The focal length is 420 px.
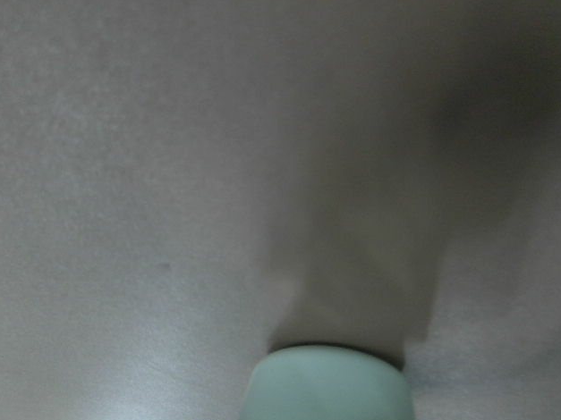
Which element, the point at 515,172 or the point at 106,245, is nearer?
the point at 515,172

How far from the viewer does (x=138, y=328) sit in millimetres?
153

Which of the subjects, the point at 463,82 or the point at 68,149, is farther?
the point at 68,149

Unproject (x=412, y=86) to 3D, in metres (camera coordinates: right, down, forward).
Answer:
(0.020, -0.019, 0.064)

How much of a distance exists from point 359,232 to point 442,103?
0.036 m

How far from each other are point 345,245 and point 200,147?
40 mm

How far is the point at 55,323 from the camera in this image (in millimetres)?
163

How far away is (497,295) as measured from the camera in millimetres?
102

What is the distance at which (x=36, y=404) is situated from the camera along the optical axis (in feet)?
0.937

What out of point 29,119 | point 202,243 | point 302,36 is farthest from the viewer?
point 202,243

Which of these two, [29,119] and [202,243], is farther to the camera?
[202,243]

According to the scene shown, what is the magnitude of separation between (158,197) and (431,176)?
0.058 metres

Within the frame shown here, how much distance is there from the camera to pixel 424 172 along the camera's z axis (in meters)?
0.077

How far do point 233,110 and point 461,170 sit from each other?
4.2 centimetres

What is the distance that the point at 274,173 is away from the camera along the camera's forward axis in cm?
8.2

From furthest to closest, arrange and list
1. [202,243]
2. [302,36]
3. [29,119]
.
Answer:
[202,243], [29,119], [302,36]

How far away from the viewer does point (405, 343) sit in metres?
0.129

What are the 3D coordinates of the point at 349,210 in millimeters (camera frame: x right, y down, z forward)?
(14, 0, 87)

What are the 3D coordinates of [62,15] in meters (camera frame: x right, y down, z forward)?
(-0.033, -0.030, 0.064)

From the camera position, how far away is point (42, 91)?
7.5 cm

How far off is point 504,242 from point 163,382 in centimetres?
17.0

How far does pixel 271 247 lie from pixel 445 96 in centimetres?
5.3

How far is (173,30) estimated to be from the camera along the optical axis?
0.063 m
